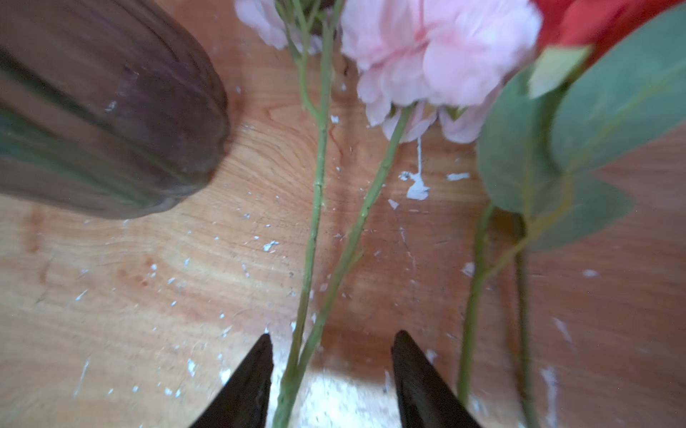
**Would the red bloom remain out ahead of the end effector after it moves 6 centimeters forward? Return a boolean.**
False

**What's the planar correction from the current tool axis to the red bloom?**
Adjust 8.3 centimeters right and 10.3 centimeters up.

